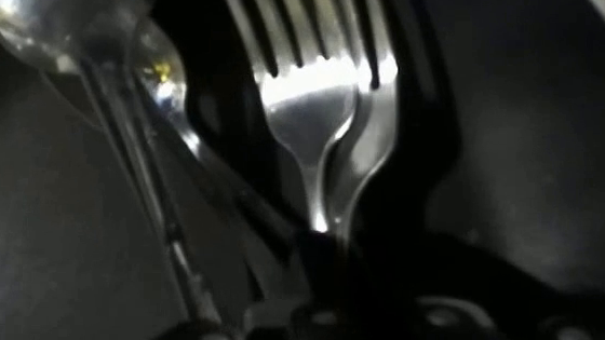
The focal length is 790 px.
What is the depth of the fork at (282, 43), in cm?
17.4
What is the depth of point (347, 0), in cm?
17.3
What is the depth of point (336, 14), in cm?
17.4
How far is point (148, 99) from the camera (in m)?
0.17
